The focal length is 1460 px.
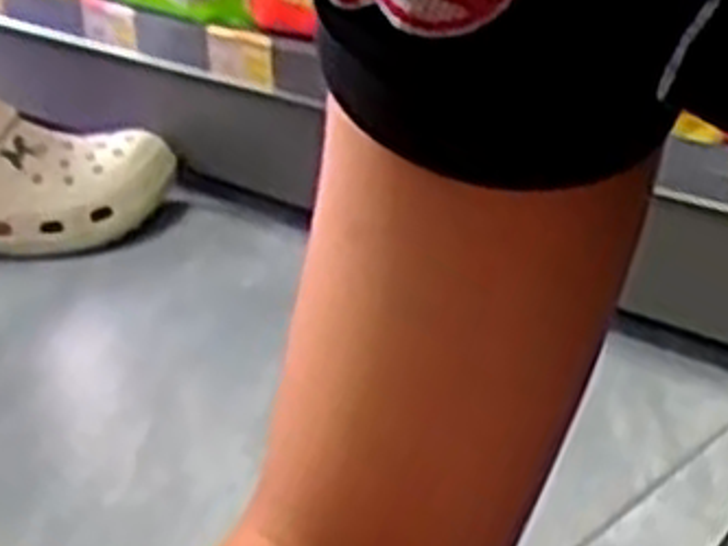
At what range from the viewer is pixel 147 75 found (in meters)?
1.274

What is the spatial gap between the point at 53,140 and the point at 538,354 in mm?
982

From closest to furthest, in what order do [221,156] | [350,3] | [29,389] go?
[350,3]
[29,389]
[221,156]

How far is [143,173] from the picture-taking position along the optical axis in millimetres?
1247

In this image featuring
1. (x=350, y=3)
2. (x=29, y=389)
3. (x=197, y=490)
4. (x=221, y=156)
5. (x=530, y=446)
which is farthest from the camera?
(x=221, y=156)

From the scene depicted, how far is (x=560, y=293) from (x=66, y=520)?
601 millimetres

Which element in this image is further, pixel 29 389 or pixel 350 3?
pixel 29 389

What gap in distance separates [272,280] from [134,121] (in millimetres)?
220

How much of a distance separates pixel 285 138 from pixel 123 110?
14.3 cm

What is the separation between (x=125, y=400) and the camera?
3.205 ft

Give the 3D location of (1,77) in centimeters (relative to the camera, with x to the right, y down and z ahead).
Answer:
(-31.6, -17.0, 126.6)

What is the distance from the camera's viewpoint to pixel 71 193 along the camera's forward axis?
123.0 cm

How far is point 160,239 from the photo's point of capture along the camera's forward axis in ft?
3.987

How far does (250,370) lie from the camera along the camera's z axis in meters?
0.997

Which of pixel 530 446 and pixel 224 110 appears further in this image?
pixel 224 110

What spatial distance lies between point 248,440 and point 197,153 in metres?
0.412

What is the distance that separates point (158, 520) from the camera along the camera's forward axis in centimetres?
85.7

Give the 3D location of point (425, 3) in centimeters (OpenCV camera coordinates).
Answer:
(1.2, -5.3, 28.5)

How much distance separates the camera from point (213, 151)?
4.173 ft

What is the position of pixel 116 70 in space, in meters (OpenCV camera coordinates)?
(-0.216, -0.176, 1.268)

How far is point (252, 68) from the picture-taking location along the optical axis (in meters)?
1.178

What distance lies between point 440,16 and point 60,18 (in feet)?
4.197
